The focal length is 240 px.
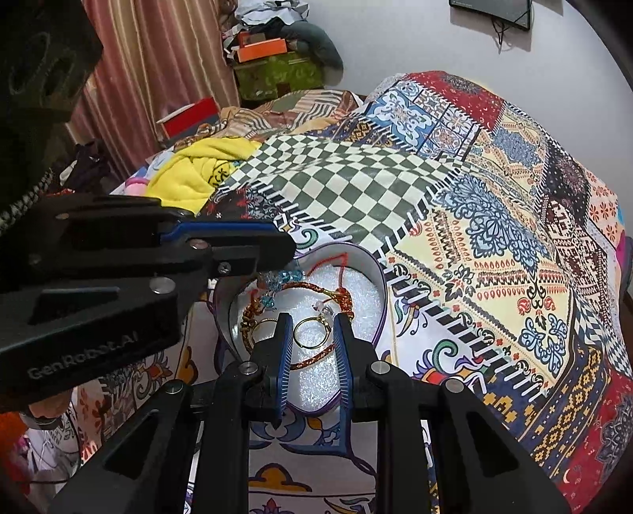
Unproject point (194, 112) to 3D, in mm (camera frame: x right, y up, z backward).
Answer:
(-514, 672, -866)

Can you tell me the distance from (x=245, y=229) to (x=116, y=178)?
5.990ft

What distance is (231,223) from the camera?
103 millimetres

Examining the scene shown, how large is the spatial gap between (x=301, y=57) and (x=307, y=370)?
1627 millimetres

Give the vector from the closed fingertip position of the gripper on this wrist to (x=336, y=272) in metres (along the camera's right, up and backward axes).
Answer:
(0.016, 0.030, -0.020)

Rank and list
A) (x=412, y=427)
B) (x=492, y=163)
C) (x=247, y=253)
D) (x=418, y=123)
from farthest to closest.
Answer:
(x=418, y=123), (x=492, y=163), (x=247, y=253), (x=412, y=427)

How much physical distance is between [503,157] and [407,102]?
0.22 meters

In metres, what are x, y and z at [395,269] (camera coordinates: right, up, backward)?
(0.060, -0.006, -0.163)

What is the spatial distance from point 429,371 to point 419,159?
0.20 meters

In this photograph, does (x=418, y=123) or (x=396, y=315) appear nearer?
(x=396, y=315)

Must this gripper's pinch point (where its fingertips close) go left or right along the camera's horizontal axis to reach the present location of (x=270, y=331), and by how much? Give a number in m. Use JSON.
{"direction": "left", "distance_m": 0.022}

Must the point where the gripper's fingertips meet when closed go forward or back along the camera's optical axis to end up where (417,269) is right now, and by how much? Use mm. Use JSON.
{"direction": "forward", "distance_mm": 28}

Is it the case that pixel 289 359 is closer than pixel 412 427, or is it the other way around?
pixel 412 427

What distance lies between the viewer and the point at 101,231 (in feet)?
0.25

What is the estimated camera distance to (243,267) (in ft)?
0.30

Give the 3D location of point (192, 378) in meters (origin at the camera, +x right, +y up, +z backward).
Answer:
(-0.075, -0.076, -0.133)

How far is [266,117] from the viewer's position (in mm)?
777

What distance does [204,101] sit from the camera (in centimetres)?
86.7

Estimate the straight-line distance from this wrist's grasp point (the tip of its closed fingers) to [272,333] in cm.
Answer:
2.1

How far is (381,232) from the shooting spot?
180 millimetres

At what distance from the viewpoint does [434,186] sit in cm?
17.9

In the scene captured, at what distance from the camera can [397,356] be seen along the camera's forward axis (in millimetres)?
137

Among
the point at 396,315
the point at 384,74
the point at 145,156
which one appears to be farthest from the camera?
the point at 145,156

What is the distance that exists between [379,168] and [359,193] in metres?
0.03

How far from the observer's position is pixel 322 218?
0.20 meters

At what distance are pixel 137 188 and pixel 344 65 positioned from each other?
1442 mm

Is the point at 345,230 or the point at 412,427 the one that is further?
the point at 345,230
